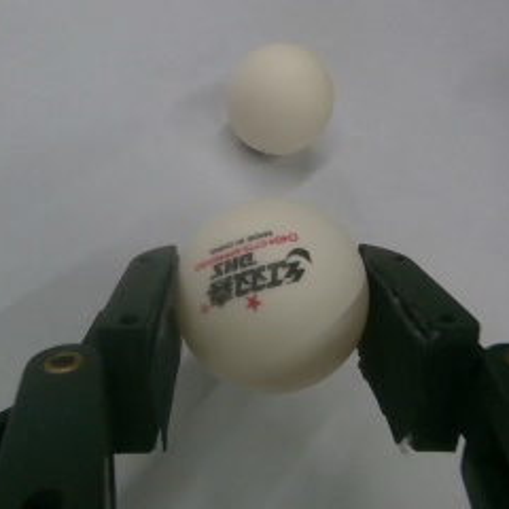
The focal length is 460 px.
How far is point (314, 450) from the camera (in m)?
0.128
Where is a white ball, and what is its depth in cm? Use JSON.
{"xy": [274, 291], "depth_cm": 7.1}
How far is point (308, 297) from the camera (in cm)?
7.2
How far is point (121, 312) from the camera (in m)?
0.073
